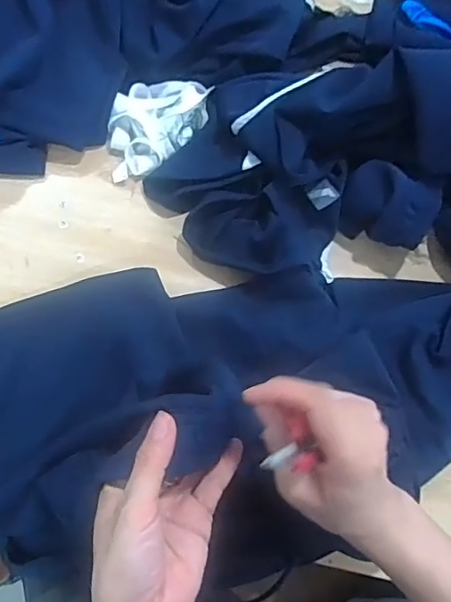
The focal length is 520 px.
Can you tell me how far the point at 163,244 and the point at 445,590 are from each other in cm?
39.9

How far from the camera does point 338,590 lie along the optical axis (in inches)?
20.70

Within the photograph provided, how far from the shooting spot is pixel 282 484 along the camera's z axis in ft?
0.99

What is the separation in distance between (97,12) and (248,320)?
1.163 feet

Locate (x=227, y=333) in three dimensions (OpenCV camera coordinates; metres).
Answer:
(0.001, 0.034, 0.512)

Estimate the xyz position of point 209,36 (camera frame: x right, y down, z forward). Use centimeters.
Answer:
(-2.0, -27.3, 58.0)

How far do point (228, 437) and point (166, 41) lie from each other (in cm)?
44.5

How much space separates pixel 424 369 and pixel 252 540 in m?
0.22

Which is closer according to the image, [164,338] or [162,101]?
[164,338]

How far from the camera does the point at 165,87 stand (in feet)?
2.01

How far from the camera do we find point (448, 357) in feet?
1.64

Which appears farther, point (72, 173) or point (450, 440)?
point (72, 173)

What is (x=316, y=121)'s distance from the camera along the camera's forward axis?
531mm

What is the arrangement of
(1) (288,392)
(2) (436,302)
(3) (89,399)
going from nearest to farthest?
1. (1) (288,392)
2. (3) (89,399)
3. (2) (436,302)

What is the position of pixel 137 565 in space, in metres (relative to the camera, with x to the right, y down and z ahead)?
(-0.047, 0.142, 0.261)

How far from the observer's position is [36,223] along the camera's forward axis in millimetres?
558

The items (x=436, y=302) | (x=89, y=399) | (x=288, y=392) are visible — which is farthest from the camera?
(x=436, y=302)

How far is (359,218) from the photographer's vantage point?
0.56 m

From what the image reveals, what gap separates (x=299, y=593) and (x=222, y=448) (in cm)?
30.4

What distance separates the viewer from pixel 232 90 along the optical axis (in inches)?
23.57

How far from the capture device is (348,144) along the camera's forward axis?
546 millimetres

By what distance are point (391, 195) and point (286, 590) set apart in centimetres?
41.1
